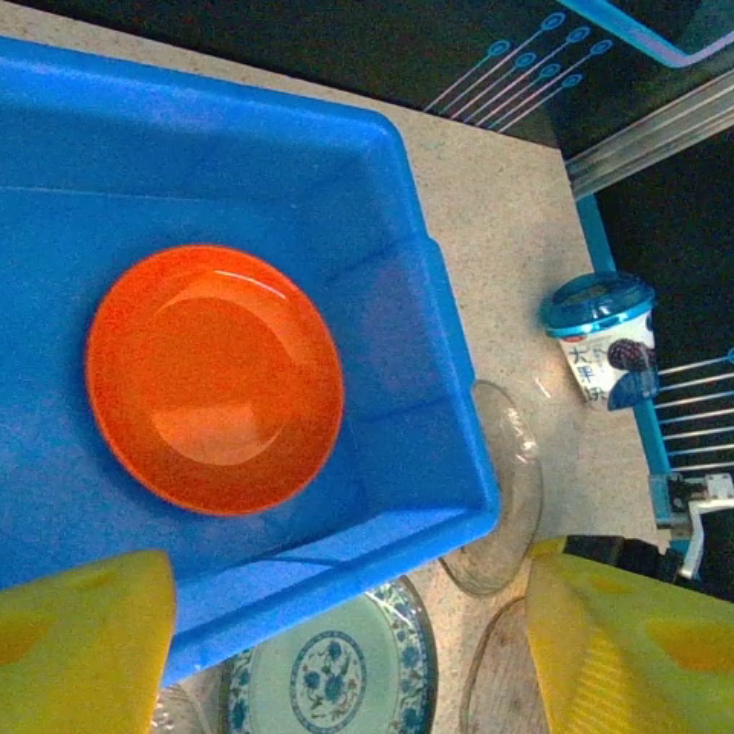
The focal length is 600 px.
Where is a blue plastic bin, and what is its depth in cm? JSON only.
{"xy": [23, 168], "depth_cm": 28.3}
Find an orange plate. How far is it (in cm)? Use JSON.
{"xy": [216, 386], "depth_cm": 33.5}
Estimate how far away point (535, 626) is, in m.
0.09
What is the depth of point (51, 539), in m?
0.27
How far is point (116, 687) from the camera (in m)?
0.07
